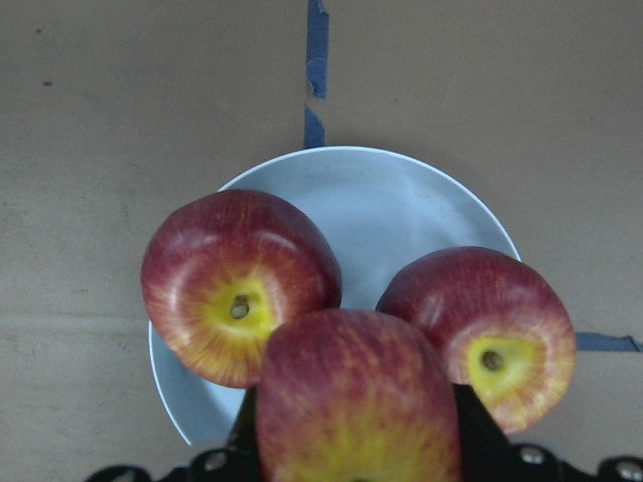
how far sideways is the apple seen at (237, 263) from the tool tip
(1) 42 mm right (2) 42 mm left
2

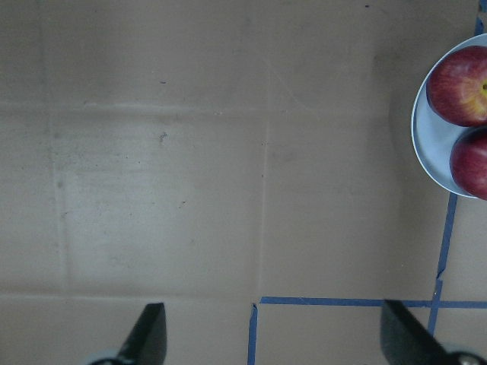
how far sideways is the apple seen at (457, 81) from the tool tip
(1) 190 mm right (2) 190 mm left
1

